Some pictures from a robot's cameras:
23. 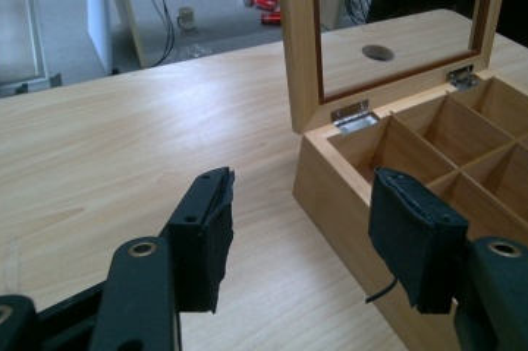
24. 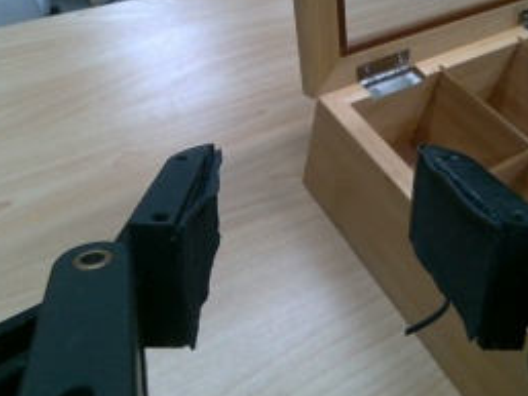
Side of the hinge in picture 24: right.
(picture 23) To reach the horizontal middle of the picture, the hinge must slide left.
